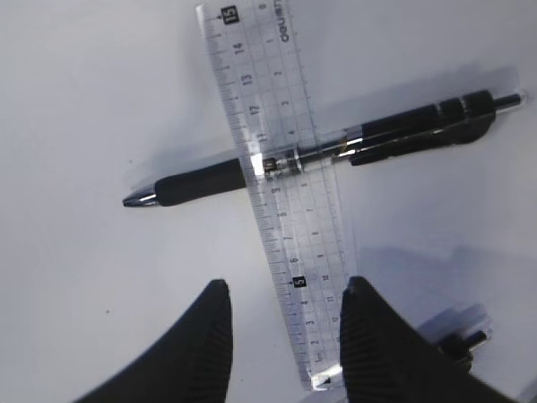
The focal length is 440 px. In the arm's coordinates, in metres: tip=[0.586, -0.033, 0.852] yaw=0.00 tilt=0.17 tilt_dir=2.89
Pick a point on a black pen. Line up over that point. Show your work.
Black pen: pixel (314, 158)
Going straight down, the gripper lands at: (303, 218)
Error right in the picture ~ 0.004 m
Error up in the picture ~ 0.024 m
Picture right, in the arm's axes = (cos(yaw), sin(yaw)) = (cos(0.00), sin(0.00)) = (1.000, 0.000)
Picture up, in the arm's axes = (-sin(yaw), cos(yaw)) = (0.000, 1.000)
Move = error right * picture right + error up * picture up = 0.004 * (1.000, 0.000) + 0.024 * (0.000, 1.000) = (0.004, 0.024) m
Target = tip + move = (0.586, -0.033) + (0.004, 0.024) = (0.590, -0.009) m
Distance to move = sqrt(0.004**2 + 0.024**2) = 0.024 m
Lined up to begin with (within 0.02 m)? 0.024 >= 0.02, so no
